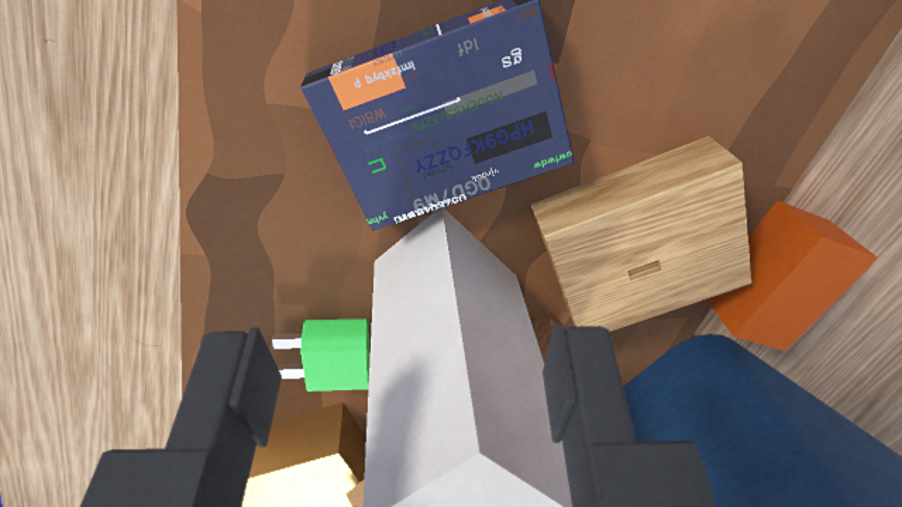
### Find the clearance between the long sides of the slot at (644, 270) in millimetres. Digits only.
6

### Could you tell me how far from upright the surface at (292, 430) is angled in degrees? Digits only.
0

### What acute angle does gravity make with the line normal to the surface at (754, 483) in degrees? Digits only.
90

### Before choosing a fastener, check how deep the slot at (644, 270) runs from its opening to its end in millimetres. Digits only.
3

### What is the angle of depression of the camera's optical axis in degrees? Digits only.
55

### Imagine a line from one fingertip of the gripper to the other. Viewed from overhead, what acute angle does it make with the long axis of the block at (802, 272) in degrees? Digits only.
67

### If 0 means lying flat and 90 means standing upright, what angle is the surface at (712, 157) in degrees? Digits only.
90

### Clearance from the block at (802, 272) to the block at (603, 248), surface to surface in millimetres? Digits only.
8

